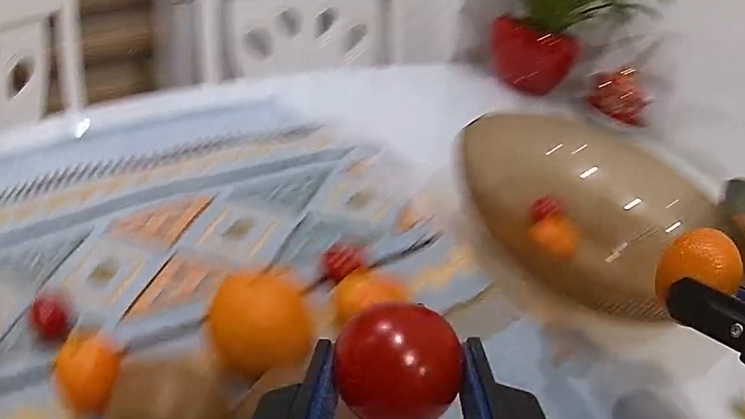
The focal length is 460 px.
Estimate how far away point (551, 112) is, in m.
0.679
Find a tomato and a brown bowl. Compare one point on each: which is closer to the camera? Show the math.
Tomato: at (397, 359), depth ≈ 10.4 cm
Brown bowl: at (630, 203), depth ≈ 42.5 cm
Comparison: 10.4 < 42.5
Closer to the camera: tomato
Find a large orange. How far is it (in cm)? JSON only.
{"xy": [260, 325], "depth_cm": 20.1}
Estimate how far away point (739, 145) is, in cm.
56.9
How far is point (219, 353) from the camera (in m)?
0.203
